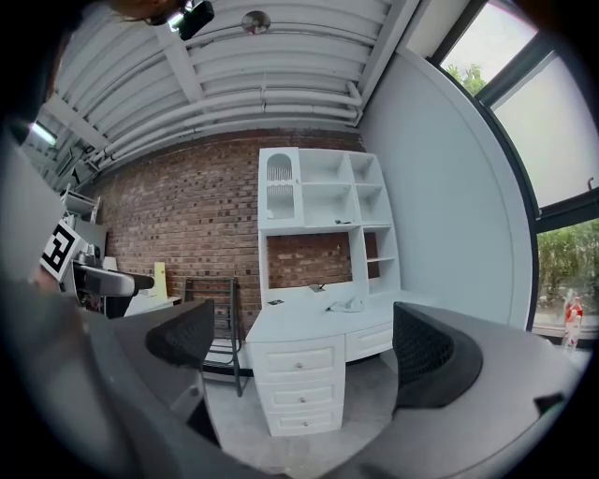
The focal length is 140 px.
Find the distance between the surface at (399, 201) and the camera.
About 989 millimeters.
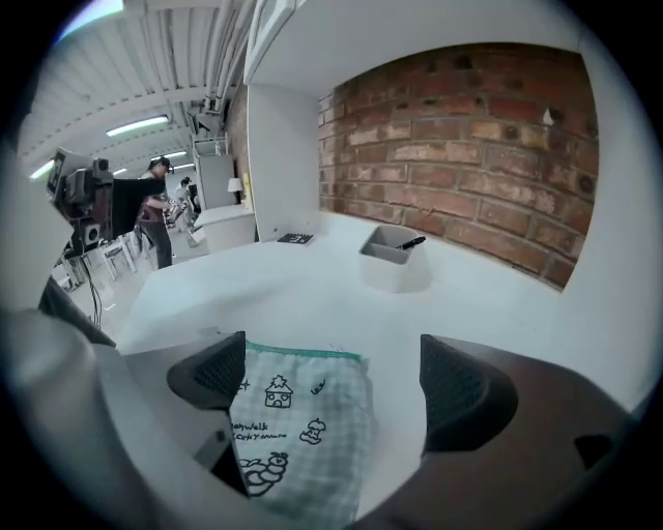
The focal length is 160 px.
Find the distance between the surface at (304, 260) and the camera.
About 374 millimeters.
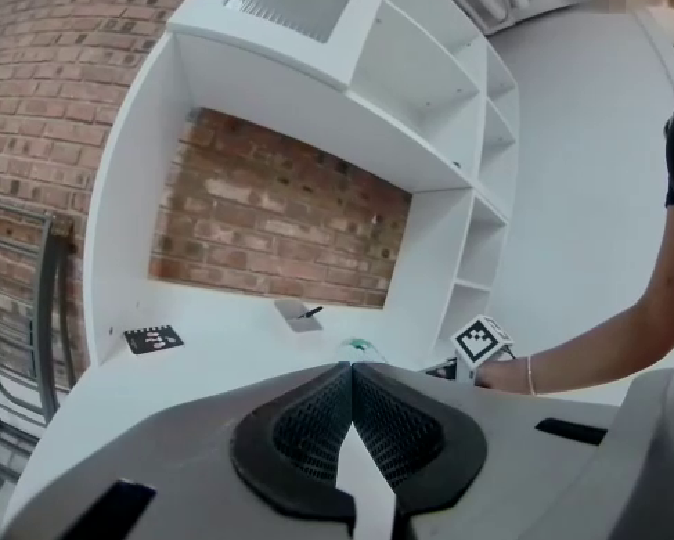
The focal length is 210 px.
Find the distance between the surface at (242, 342) and the camera.
About 440 millimeters.
